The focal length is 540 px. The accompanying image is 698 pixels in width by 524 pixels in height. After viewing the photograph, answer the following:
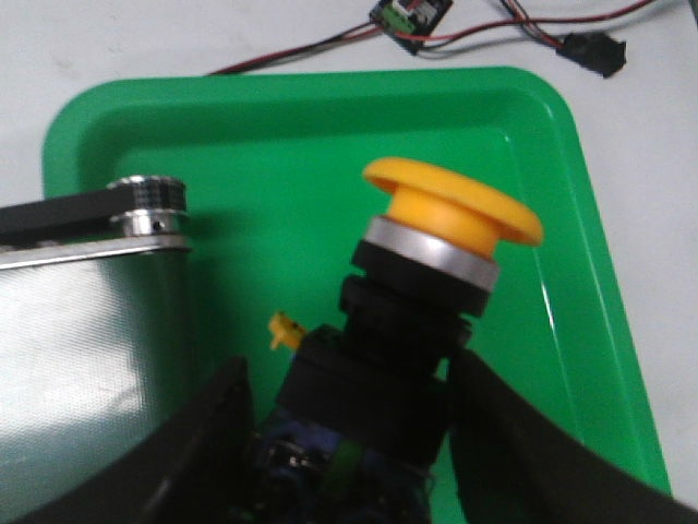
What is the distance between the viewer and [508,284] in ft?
0.965

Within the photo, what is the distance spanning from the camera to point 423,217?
104mm

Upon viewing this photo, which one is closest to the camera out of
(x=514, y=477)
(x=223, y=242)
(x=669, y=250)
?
(x=514, y=477)

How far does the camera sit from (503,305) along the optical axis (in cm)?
29.1

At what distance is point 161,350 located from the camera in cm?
18.4

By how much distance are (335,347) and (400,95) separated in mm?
200

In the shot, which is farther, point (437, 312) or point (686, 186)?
point (686, 186)

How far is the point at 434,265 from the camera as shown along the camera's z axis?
10.0cm

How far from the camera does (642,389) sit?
267 mm

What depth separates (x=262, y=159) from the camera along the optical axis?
27.7 cm

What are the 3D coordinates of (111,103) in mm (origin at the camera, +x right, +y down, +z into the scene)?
(-101, -63, 234)

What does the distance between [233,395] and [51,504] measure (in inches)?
1.47

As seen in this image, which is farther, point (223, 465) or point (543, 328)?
point (543, 328)

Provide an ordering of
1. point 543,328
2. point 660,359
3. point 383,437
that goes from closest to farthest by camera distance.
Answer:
point 383,437 → point 543,328 → point 660,359

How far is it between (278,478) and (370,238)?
51mm

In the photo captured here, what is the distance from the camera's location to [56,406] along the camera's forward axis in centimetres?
17.3

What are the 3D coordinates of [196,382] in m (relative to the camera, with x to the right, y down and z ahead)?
(-0.053, 0.047, 0.191)

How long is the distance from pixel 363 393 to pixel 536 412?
29 mm

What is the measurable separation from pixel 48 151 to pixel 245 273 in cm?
9.8

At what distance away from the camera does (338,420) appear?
0.096 metres

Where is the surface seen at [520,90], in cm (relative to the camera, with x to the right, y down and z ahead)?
(9.6, -8.7, 29.5)

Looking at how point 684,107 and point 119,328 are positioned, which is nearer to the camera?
point 119,328

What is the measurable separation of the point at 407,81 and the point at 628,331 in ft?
0.554
